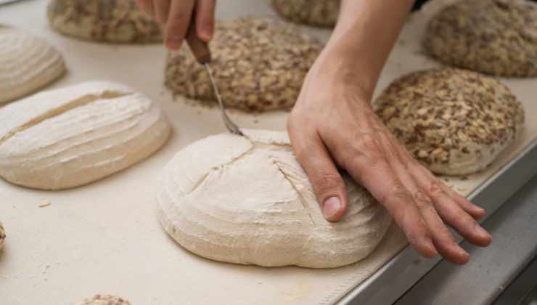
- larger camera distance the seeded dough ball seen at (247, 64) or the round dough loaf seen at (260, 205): the seeded dough ball
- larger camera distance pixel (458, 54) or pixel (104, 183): pixel (458, 54)
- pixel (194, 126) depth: 1051 millimeters
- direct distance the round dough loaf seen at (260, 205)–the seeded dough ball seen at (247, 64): 329 millimeters
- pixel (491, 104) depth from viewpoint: 1005 millimeters
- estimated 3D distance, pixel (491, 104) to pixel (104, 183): 467 millimeters
